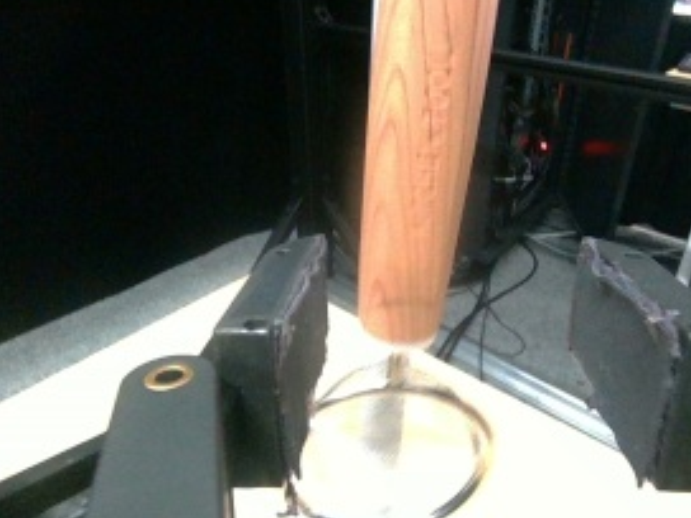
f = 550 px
Question: Pixel column 87, row 427 and pixel column 328, row 191: which one is nearer to the camera?
A: pixel column 328, row 191
B: pixel column 87, row 427
Answer: B

Question: Give me the range from the camera to pixel column 194, row 143.
A: 3.15m
B: 2.23m
C: 4.45m
D: 1.58m
Answer: D

Question: Estimate depth: pixel column 191, row 257.
A: 0.99m
B: 1.74m
Answer: B

Question: pixel column 468, row 318 further than 0.62m from cam
A: No
B: Yes
Answer: B

